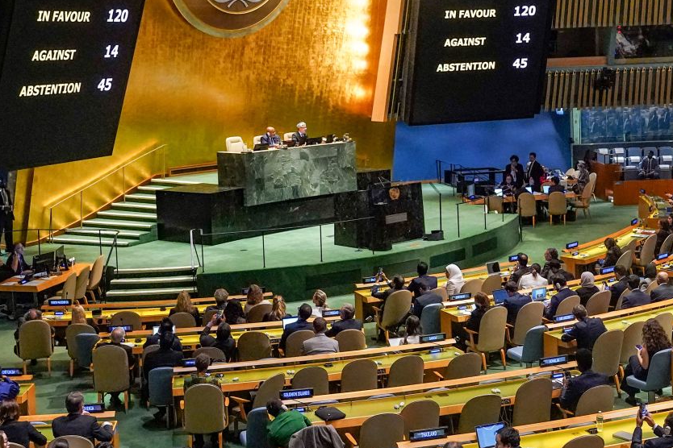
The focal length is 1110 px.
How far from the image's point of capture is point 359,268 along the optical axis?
18645mm

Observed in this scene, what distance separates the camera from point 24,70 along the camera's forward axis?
50.9 feet

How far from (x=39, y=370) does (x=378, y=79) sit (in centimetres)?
1012

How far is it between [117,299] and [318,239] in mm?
4598

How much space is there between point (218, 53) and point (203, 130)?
166 centimetres

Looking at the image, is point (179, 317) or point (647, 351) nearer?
point (647, 351)

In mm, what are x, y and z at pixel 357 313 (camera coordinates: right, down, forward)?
(296, 1289, 15937)

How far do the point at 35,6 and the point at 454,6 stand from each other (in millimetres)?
7661

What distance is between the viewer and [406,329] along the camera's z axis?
41.4 ft

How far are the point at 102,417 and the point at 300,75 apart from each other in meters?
15.2

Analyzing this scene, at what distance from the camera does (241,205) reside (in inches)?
786

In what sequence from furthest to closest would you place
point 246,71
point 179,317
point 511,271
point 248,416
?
1. point 246,71
2. point 511,271
3. point 179,317
4. point 248,416

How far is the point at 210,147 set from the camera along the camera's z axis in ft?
77.8

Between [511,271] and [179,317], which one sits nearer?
[179,317]

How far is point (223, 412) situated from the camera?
10.7 m

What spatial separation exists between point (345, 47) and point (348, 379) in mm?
14791

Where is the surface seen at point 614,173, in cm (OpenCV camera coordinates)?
(696, -126, 2762)

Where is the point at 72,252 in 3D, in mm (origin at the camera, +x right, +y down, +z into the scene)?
(-4770, 515, 20054)

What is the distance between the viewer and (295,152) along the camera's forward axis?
20395 mm

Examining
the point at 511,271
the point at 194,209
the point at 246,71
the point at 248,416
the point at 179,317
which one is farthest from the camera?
the point at 246,71

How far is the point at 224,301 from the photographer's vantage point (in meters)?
14.7

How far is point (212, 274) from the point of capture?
697 inches
